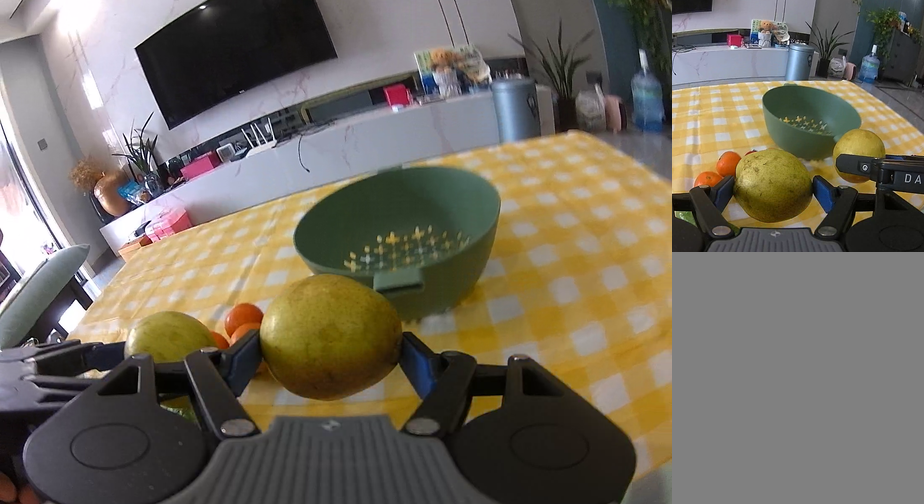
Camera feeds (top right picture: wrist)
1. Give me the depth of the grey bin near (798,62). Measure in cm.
168.4cm from the camera.
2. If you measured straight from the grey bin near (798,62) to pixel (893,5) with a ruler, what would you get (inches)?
Roughly 91.1in.
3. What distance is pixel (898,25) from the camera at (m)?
About 2.339m from the camera.
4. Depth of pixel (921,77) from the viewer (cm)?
It's 369.1cm away.
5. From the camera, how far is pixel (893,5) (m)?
It's roughly 2.268m from the lens.
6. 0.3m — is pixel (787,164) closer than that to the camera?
yes
